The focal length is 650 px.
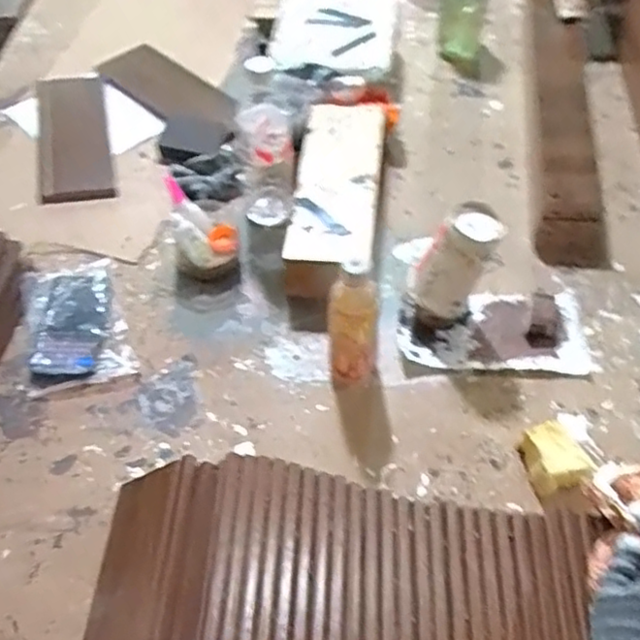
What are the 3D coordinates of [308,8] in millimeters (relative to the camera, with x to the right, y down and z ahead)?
(-24, -557, 1277)

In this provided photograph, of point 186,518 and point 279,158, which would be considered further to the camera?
point 279,158

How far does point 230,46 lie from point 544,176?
0.881 m

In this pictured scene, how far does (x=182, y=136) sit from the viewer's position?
46.22 inches

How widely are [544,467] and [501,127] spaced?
70.5 centimetres

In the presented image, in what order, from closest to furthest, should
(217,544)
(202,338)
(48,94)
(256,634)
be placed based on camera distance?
(256,634) < (217,544) < (202,338) < (48,94)

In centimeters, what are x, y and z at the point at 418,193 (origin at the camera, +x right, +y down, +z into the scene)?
(15.5, -19.6, 108.7)

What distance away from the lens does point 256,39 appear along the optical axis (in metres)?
1.470

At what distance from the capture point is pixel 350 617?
51.0cm

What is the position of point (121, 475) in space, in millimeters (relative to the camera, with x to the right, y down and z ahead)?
(-226, 177, 714)

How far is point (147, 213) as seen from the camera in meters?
1.056

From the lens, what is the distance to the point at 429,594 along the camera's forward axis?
527 mm

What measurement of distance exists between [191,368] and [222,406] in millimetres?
75

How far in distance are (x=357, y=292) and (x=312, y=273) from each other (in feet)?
0.606

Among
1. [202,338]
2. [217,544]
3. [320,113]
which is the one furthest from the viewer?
[320,113]

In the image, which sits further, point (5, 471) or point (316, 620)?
point (5, 471)

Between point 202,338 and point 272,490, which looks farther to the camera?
point 202,338

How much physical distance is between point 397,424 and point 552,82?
70.1 cm

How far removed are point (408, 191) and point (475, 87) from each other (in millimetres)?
331

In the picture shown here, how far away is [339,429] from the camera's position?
0.763 meters

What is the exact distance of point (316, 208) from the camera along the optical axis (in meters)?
0.931

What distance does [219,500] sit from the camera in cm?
58.7

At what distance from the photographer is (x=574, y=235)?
95.0 cm
